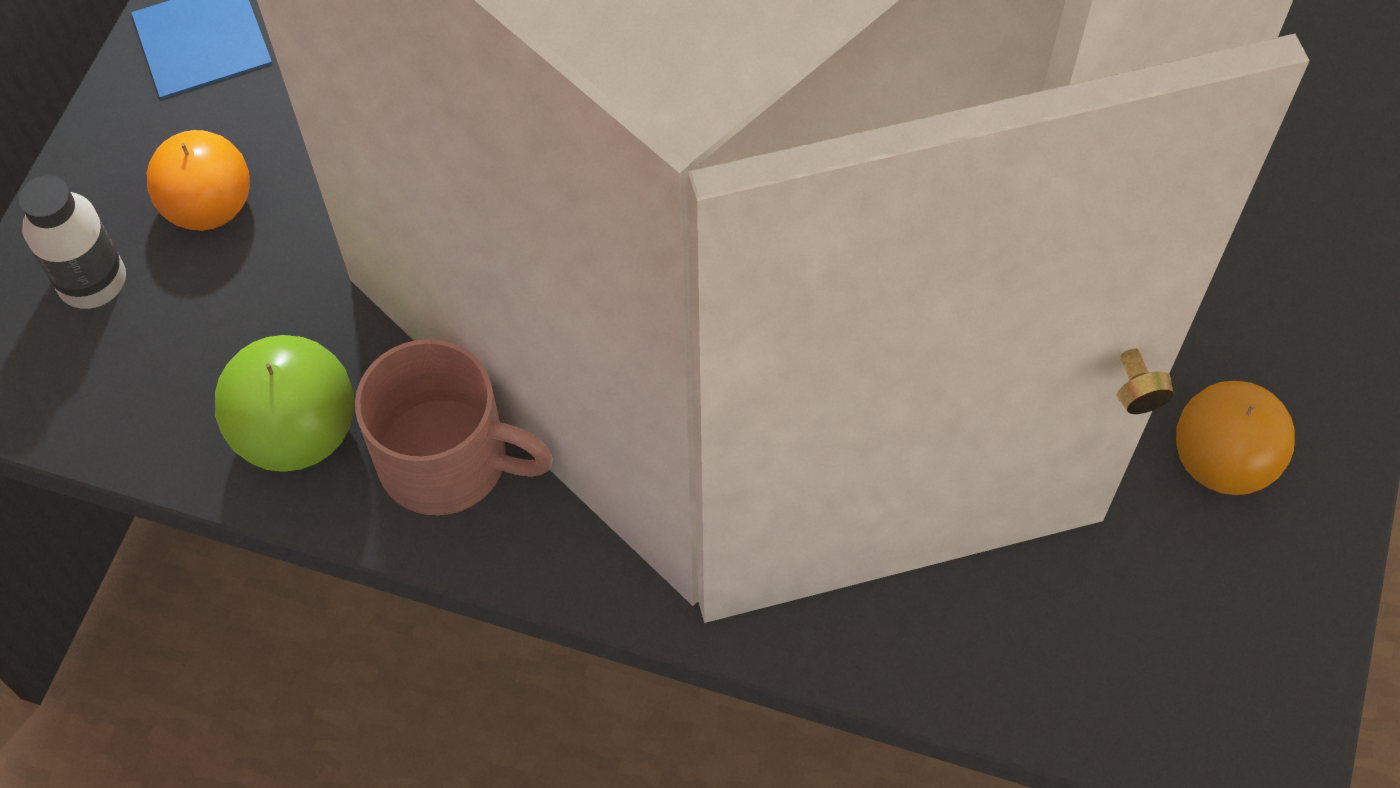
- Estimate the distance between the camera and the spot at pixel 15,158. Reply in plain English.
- Looking through the camera, the spot at pixel 15,158 is about 56.6 inches away.
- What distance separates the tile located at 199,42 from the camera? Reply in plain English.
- The depth of the tile located at 199,42 is 51.6 inches.
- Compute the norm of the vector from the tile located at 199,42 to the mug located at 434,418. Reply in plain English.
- The real-world distance between the tile located at 199,42 and the mug located at 434,418 is approximately 13.7 inches.
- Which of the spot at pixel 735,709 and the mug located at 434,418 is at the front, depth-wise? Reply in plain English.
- For the spot at pixel 735,709 versus the mug located at 434,418, closer to the camera is the mug located at 434,418.
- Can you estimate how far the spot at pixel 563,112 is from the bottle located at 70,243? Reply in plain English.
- The distance of the bottle located at 70,243 from the spot at pixel 563,112 is about 20.2 inches.
